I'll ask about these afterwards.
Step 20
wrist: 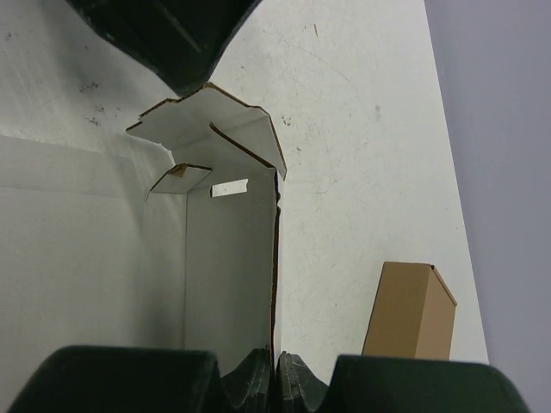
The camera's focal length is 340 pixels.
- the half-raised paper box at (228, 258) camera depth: 15.8 cm.
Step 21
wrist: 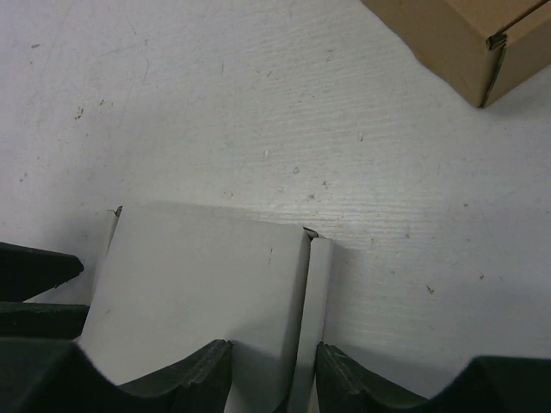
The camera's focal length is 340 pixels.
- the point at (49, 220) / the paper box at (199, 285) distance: 17.5 cm.
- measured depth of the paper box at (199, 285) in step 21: 16.2 cm.
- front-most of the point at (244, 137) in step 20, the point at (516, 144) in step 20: The point at (244, 137) in step 20.
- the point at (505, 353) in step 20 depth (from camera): 70.4 cm.
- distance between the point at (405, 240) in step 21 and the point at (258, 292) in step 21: 7.0 cm.
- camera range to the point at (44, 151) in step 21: 28.2 cm.
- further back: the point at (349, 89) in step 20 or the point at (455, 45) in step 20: The point at (455, 45) in step 20.
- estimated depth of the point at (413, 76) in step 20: 45.9 cm.
